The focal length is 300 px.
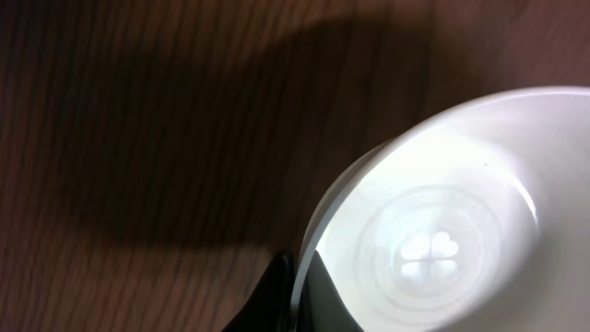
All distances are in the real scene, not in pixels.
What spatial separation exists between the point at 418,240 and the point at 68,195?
12.7cm

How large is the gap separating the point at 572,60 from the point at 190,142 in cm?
13.5

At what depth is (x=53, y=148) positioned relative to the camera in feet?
0.338

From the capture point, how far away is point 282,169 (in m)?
0.107

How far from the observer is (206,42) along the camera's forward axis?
0.098 m

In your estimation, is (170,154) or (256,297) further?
(170,154)

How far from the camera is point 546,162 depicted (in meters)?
0.101

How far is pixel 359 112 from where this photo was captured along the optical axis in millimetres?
104

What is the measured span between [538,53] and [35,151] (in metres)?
0.177

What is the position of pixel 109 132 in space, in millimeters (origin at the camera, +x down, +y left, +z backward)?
(-11, 63, -103)

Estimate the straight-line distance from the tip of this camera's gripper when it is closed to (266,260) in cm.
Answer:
2.1

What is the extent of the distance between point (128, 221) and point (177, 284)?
1.19 inches

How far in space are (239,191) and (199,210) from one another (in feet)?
0.053

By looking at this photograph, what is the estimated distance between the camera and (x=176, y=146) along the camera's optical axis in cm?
10.4

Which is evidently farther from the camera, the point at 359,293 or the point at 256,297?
the point at 359,293

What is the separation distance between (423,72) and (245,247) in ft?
0.292

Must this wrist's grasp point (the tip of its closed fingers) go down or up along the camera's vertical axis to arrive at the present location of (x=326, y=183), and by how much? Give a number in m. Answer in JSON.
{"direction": "up", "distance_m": 0.028}

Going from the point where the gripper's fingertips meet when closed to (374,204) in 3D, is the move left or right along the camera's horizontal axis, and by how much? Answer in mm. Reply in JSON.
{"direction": "right", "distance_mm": 29}

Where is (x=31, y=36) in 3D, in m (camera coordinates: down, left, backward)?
(-0.041, 0.084, -0.096)

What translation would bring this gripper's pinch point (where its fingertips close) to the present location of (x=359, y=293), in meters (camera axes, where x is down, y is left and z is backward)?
(0.012, -0.025, -0.015)

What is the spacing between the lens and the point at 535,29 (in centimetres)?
10.0

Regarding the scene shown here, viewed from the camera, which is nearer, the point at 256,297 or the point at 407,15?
the point at 256,297

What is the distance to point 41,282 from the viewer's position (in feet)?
0.369

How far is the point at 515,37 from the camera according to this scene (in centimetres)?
10.0

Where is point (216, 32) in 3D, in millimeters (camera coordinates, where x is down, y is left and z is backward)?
(-43, 25, -97)
